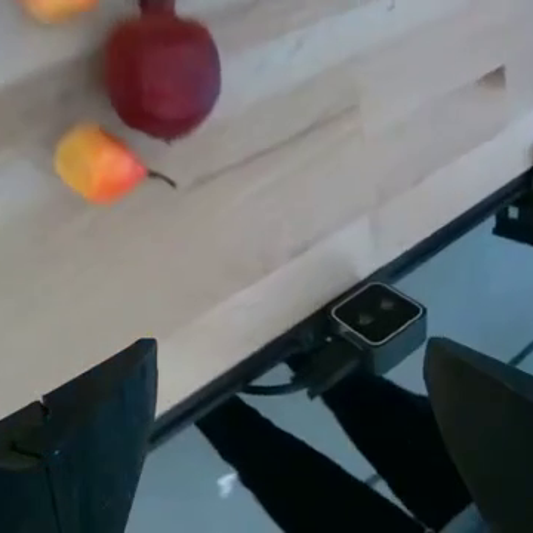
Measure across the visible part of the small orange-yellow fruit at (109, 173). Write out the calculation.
Actual size: about 2.6 cm
Edges: (88, 200), (129, 148)
Size in the image = sqrt((129 - 88)^2 + (200 - 148)^2) = 66 px
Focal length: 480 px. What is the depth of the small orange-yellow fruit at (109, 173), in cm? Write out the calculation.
Depth = focal length * actual size / size in the image = 480 * 2.6 / 66 = 18.9 cm
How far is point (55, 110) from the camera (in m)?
0.193
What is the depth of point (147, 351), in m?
0.097
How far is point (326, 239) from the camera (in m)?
0.299
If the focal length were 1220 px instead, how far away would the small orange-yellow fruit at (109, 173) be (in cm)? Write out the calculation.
Depth = focal length * actual size / size in the image = 1220 * 2.6 / 66 = 48.1 cm
